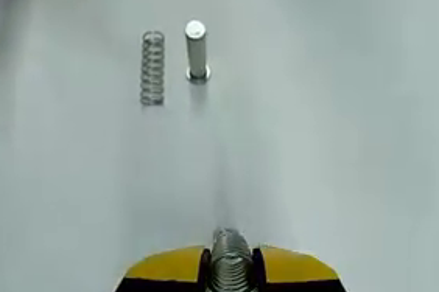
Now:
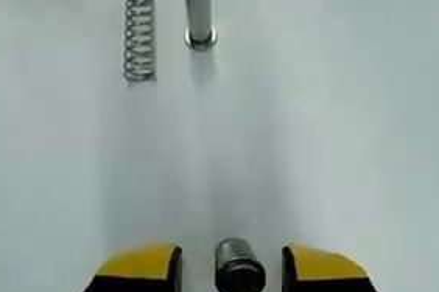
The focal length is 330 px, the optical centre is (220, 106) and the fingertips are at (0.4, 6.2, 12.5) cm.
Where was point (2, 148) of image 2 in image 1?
[38, 155]
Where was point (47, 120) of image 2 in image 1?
[77, 133]
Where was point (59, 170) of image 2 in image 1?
[87, 175]
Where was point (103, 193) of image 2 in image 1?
[121, 196]
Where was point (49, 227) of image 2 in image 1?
[75, 226]
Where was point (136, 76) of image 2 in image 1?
[149, 101]
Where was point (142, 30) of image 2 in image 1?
[154, 66]
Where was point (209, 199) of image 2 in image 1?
[202, 209]
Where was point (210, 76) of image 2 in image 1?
[206, 105]
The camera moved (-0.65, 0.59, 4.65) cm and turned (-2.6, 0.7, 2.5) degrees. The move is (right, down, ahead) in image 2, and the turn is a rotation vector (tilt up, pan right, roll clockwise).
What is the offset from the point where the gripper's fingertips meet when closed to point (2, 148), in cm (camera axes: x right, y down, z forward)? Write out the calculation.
In image 1: (38, 155)
Lens distortion: too large to triangulate
Depth by eye ≈ 15.2 cm
Right of the camera ≈ -12.0 cm
Down from the camera ≈ 2.3 cm
From the fingertips = (right, down, depth) - fingertips = (-12.0, 2.3, 15.2) - (0.4, 6.2, 12.5) = (-12.4, -3.9, 2.7) cm
Between the fingers? no
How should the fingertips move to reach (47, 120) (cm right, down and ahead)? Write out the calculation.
In image 1: (77, 133)
Lens distortion: too large to triangulate
Depth by eye ≈ 15.7 cm
Right of the camera ≈ -9.1 cm
Down from the camera ≈ 0.8 cm
From the fingertips = (right, down, depth) - fingertips = (-9.1, 0.8, 15.7) - (0.4, 6.2, 12.5) = (-9.5, -5.4, 3.2) cm
Between the fingers? no
